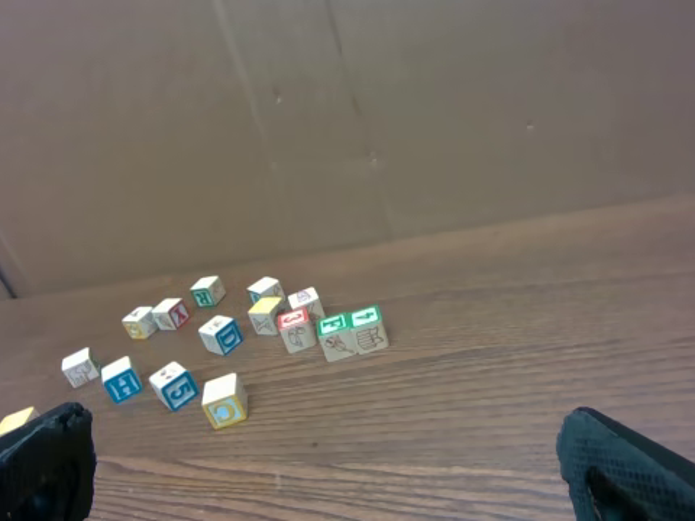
The camera's distance to the green cubes at (x=354, y=329) comes out to 428 millimeters.
From the viewpoint of this photo, the spot at pixel (x=540, y=71) is 514 millimeters away.
The distance from the camera to the spot at pixel (x=216, y=320) is 514 millimeters.
The spot at pixel (x=220, y=387) sits 404 millimeters from the camera.
